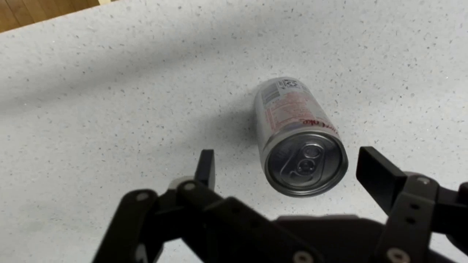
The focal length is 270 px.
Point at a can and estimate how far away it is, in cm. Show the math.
Position in the image: (302, 153)
Endpoints: (259, 151), (330, 121)
Size in the image = √((330 − 259)² + (151 − 121)²) = 77 px
Real size ≈ 5.1 cm
Depth = focal length × real size ÷ size in the image = 270 × 5.1 ÷ 77 = 17.9 cm
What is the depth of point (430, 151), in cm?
29.3
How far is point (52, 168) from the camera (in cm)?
29.5
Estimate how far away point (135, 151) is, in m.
0.29
